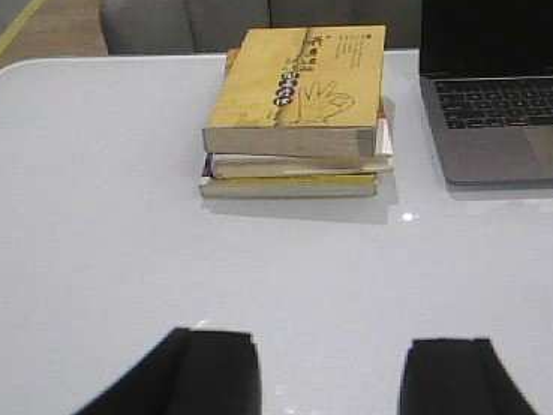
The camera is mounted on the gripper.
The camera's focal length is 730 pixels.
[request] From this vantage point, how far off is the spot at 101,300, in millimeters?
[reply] 549 mm
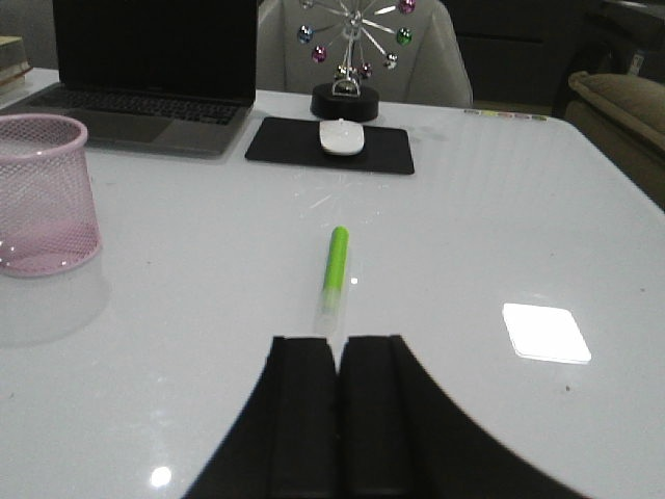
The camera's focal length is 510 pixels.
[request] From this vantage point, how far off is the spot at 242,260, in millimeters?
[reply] 437 mm
